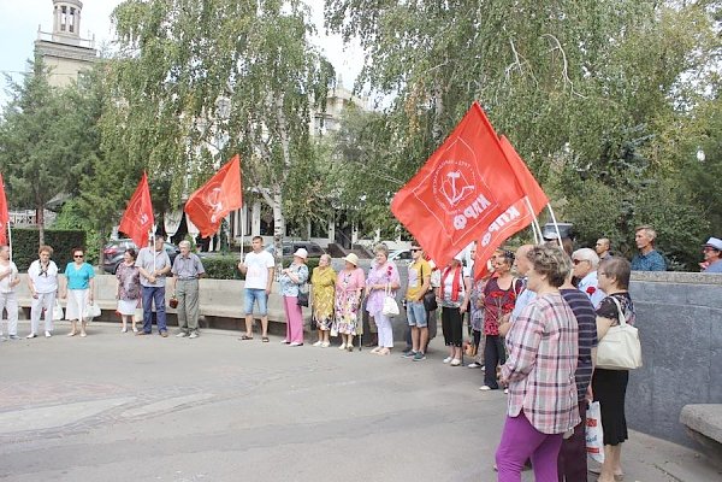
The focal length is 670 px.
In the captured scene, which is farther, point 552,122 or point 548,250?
point 552,122

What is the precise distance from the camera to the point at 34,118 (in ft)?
89.2

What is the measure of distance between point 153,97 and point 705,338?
16325mm

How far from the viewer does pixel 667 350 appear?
5992mm

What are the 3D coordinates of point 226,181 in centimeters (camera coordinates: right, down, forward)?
(-263, -117, 1317)

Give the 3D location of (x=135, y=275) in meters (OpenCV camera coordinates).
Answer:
(-4.36, 0.66, 13.00)

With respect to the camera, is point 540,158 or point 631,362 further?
point 540,158

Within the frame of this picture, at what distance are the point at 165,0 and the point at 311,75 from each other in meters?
4.32

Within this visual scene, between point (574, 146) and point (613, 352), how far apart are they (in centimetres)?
1103

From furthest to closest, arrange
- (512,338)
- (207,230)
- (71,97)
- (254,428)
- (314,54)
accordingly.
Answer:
(71,97) → (314,54) → (207,230) → (254,428) → (512,338)

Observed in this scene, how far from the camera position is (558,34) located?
1445cm

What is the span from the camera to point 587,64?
1485 centimetres

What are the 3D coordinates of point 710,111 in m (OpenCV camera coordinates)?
(12.23, -4.52, 23.53)

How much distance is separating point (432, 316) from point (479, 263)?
4.24 meters

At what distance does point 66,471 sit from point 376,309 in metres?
6.45

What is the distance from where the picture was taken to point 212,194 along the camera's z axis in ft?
44.0

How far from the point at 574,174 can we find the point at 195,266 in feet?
40.5

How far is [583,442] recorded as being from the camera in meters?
4.41

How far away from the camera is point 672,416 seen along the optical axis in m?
5.99

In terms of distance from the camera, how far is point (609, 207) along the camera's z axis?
60.6 feet

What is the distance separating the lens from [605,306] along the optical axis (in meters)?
4.57

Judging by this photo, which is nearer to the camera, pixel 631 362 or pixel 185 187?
pixel 631 362

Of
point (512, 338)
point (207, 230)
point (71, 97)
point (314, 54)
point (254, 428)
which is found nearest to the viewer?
point (512, 338)
